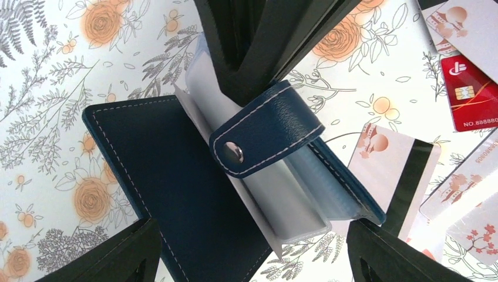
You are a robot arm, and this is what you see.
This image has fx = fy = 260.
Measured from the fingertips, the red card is 7.3 inches away.
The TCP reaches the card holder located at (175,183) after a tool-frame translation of 1.4 inches to the left, 0.3 inches up and 0.8 inches forward.
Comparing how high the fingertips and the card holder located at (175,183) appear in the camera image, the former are lower.
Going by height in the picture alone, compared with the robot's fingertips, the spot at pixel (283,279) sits lower.
